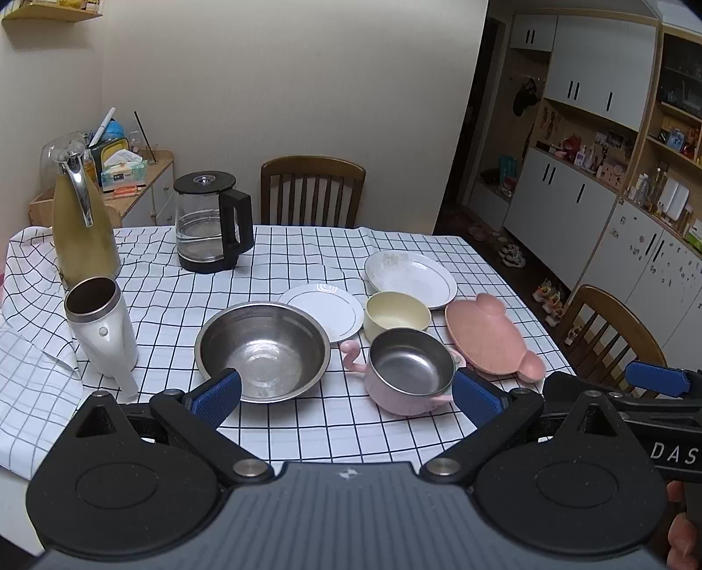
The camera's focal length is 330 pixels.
Question: How far is it from the spot at (490, 98) over to the spot at (179, 241) in cm?
Answer: ~324.5 centimetres

Question: Estimate the camera's range to the spot at (179, 241). Use cm.
Answer: Maybe 60.2 centimetres.

Question: Guess how far the spot at (349, 304) is from the lens. Use cm.
Answer: It's about 62.8 centimetres away.

Question: Give me the range from the camera to the spot at (535, 221). Use cm.
Answer: It's about 236.4 centimetres away.

Question: Of the spot at (546, 97) and the spot at (490, 98), which sits deeper in the scene?
Answer: the spot at (490, 98)

Question: What's the depth of the spot at (465, 257) in this frame in cm?
Answer: I'd say 87.0 centimetres.

